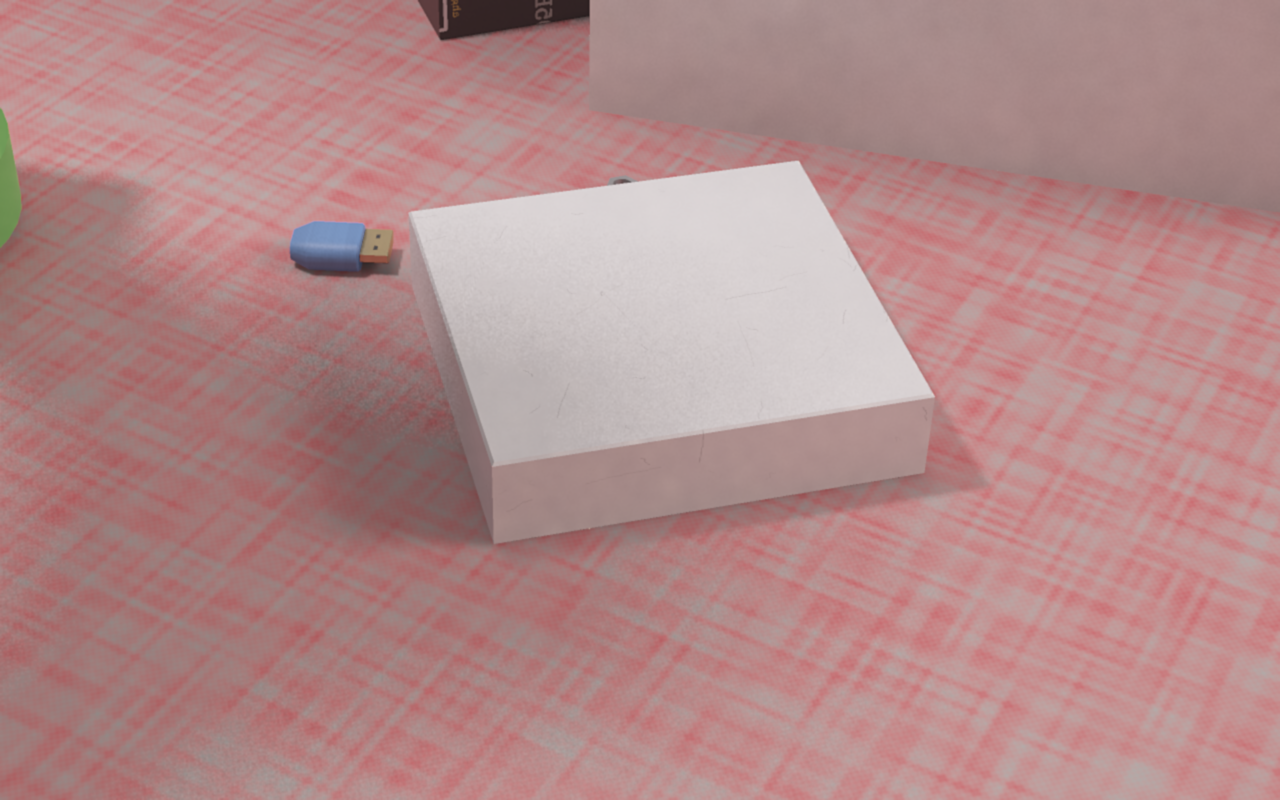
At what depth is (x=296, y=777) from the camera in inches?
21.46

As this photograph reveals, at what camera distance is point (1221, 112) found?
72.4cm

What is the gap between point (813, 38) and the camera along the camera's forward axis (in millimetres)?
742

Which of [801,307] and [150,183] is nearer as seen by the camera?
[801,307]

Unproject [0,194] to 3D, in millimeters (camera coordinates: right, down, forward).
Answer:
(-198, -64, 696)

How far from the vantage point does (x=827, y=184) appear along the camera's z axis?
0.749 m

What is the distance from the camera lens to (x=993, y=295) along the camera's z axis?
703mm

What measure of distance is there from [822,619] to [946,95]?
0.227m

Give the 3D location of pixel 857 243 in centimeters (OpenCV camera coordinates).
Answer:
(7.0, -5.0, 72.3)

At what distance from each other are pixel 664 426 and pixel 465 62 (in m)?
0.246

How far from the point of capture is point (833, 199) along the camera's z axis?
74.2cm

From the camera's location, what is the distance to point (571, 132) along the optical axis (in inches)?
30.29

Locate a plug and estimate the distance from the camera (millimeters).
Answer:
(339,245), 698 millimeters

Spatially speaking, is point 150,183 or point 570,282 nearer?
point 570,282

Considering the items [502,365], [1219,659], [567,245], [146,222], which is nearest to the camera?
[1219,659]

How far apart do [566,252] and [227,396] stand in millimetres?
108

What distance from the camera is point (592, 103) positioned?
0.778m

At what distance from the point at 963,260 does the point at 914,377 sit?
0.344 feet
